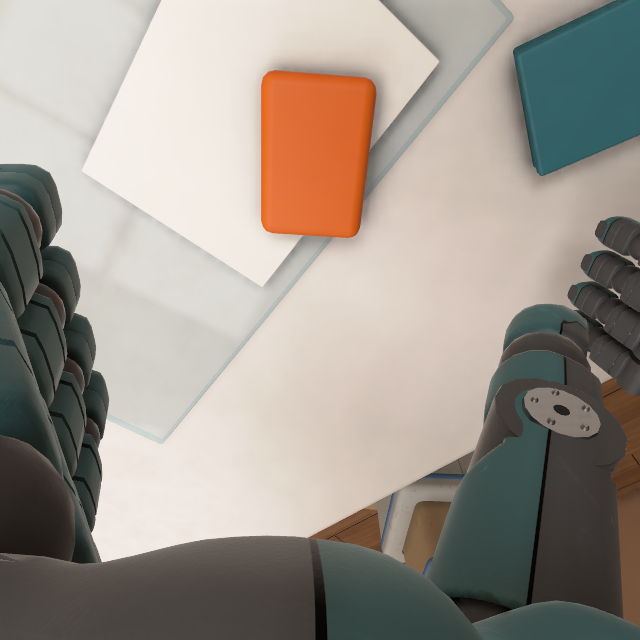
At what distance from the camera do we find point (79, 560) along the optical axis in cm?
7.2

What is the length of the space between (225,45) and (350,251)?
0.663 feet

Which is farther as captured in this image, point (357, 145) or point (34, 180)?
point (357, 145)

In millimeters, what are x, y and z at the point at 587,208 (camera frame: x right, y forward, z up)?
(253, 417, 105)

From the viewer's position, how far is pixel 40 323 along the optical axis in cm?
11.9

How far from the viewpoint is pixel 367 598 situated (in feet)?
0.100

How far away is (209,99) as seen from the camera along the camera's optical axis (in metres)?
0.356

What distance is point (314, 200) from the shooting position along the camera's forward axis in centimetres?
37.8

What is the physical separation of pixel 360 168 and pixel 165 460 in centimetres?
46.2

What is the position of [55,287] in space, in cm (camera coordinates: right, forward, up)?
(-8.6, 14.3, 1.1)

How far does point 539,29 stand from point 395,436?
1.479 feet

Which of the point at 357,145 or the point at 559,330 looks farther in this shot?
the point at 357,145

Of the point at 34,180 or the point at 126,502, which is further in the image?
the point at 126,502

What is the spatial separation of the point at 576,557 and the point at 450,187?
0.372 meters

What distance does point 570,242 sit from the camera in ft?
1.427

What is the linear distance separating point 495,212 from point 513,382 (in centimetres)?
33.7

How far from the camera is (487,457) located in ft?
0.346

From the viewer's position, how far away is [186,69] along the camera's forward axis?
344 millimetres

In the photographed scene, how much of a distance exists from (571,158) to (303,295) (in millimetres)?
270

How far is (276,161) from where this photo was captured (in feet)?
1.182

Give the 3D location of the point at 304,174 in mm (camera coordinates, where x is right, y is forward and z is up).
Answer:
(-13, 366, 121)

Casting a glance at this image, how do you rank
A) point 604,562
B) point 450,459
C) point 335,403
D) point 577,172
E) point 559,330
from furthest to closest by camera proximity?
point 450,459, point 335,403, point 577,172, point 559,330, point 604,562

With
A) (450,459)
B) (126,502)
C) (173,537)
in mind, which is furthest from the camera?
(173,537)
